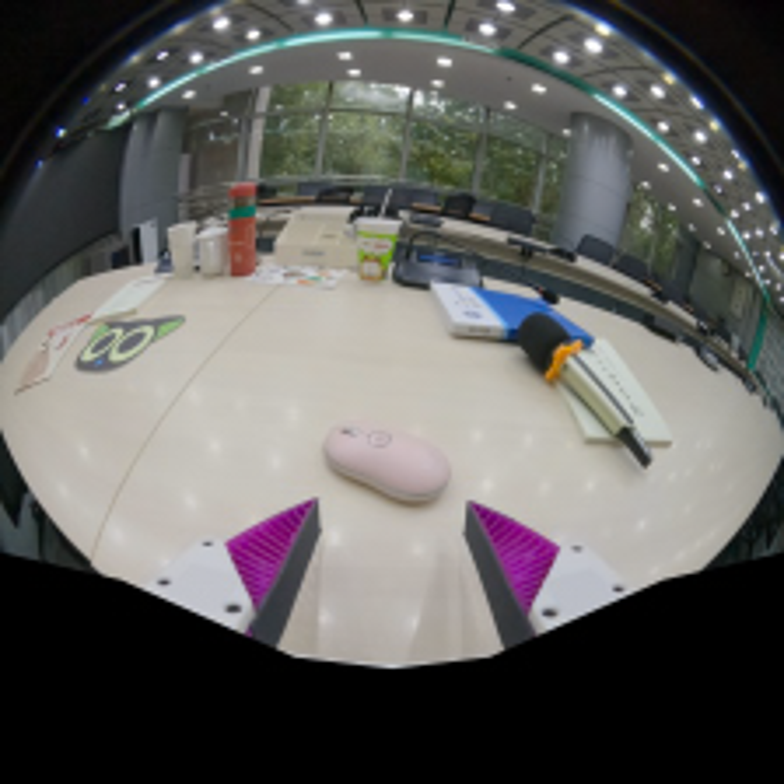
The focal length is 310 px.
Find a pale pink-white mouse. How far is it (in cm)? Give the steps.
Position in the image: (386, 463)
Opposite edges: (324, 441), (446, 482)
Apparent size = √((446 − 324)² + (482 − 441)²) = 129 px
Actual size ≈ 10.4 cm
Depth = focal length × actual size / apparent size = 310 × 10.4 / 129 = 25.0 cm
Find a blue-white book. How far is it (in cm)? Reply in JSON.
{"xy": [467, 309], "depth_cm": 49.7}
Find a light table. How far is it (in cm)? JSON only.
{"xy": [246, 386], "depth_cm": 31.5}
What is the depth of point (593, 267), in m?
1.775
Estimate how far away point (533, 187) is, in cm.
418.2
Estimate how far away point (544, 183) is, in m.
4.099
